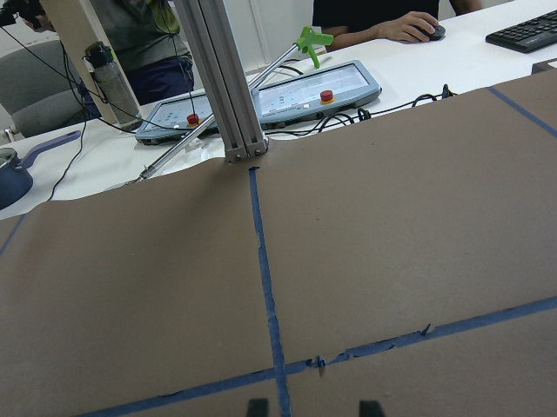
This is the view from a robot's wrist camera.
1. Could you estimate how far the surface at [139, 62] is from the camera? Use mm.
1382 millimeters
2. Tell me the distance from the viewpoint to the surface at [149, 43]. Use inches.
54.0 inches
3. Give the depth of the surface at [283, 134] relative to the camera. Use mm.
907 millimeters
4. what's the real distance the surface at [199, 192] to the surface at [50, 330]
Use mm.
261 millimeters
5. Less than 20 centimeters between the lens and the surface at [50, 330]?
no
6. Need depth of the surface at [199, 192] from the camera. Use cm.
60.5 centimeters
